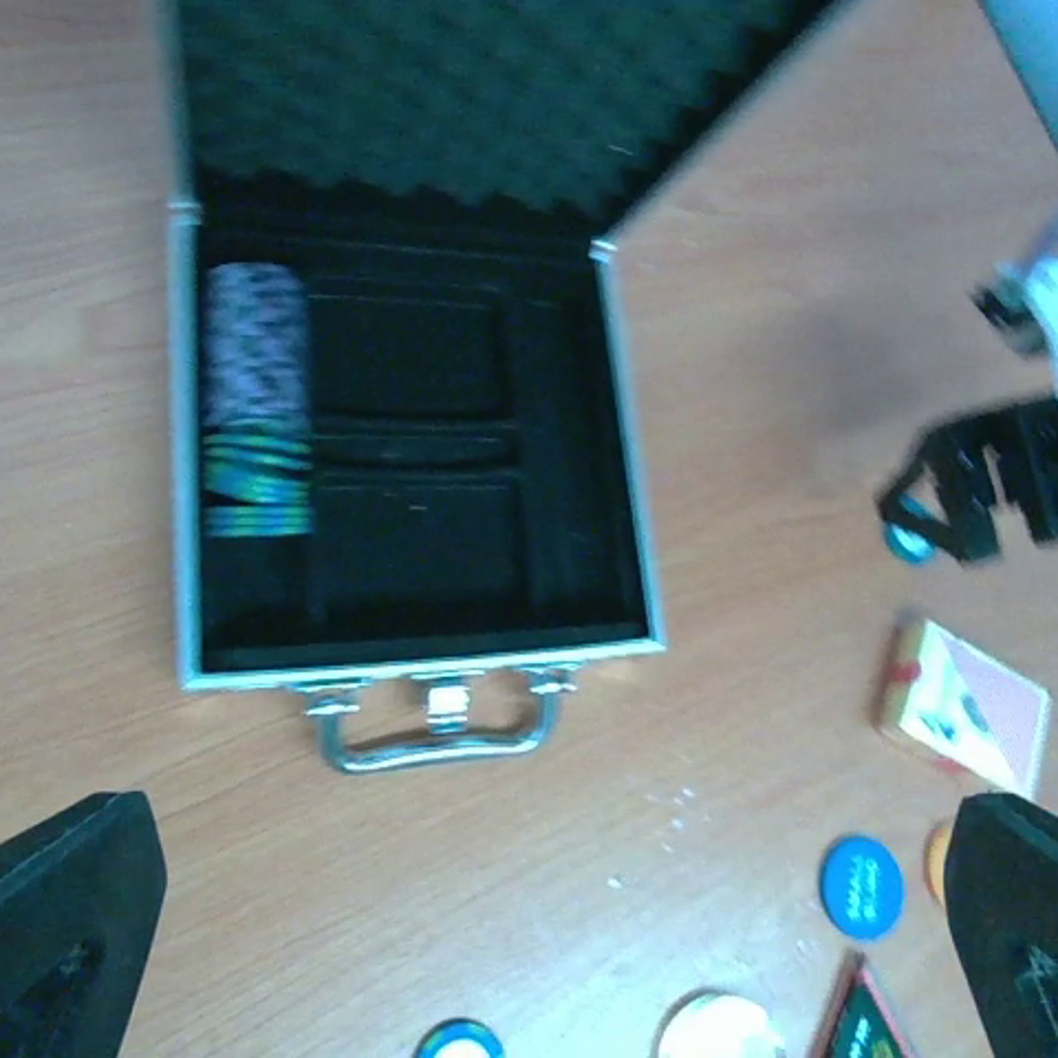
How many centimetres is the chips from the camera along each axis? The axes are x right, y down, z forward; give signed x, y, z. -11.7, -5.5, 35.1
Hey, could you tell me where the handle sits relative to the gripper camera? Give me x, y, z in centimetres, with the axes defined as x right, y down, z forward. -4.8, 8.4, 37.0
